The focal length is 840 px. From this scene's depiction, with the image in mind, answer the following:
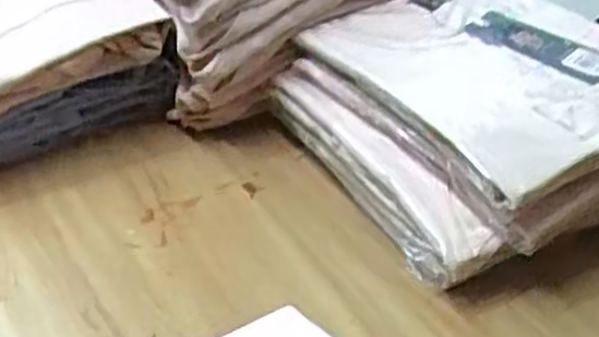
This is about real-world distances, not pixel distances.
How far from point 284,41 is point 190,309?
0.251 meters

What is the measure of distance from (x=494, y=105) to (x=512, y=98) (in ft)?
0.048

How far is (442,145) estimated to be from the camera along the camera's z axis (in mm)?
577

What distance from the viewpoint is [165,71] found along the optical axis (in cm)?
68.3

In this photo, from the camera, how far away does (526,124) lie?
58.2cm

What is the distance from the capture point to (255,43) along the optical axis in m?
0.668

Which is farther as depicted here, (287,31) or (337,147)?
(287,31)

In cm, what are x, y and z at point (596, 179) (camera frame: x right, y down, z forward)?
(20.5, 0.8, 56.9)

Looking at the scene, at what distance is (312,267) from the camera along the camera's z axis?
21.71 inches

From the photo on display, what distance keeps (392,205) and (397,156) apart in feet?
0.120

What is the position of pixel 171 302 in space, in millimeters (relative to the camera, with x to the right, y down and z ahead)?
(-81, 86, 541)

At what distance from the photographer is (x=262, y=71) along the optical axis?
68.4cm

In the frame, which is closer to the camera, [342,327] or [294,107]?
[342,327]

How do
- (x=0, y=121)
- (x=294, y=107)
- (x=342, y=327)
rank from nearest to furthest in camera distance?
(x=342, y=327)
(x=0, y=121)
(x=294, y=107)

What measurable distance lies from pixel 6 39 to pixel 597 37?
45.8cm

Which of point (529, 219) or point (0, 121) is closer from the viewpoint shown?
point (529, 219)

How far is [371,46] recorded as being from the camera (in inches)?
25.57

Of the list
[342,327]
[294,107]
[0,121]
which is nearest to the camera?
[342,327]

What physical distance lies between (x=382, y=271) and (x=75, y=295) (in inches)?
7.82

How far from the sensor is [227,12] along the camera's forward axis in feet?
2.098

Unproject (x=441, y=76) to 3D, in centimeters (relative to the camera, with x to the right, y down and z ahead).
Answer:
(10.8, -7.0, 63.2)

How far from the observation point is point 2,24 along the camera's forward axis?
63.6 cm

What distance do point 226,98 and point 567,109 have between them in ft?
0.874
